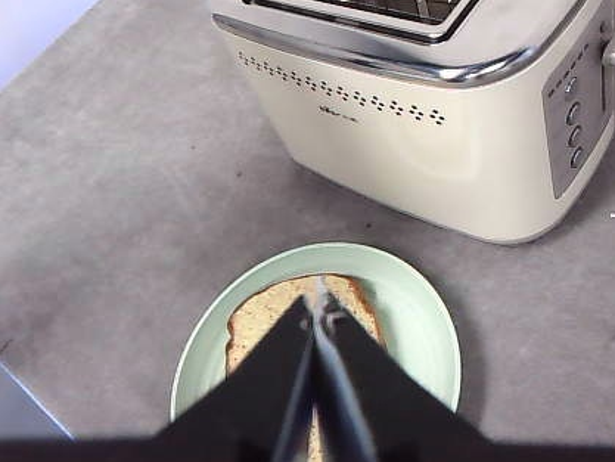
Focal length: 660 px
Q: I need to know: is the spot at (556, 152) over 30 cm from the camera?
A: yes
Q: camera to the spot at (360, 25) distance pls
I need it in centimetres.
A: 38.1 cm
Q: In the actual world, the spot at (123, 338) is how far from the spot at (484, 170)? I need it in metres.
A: 0.326 m
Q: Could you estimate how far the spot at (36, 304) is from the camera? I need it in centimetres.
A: 60.9 cm
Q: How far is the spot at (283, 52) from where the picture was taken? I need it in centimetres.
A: 41.5 cm
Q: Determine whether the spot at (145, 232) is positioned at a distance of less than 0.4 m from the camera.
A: no
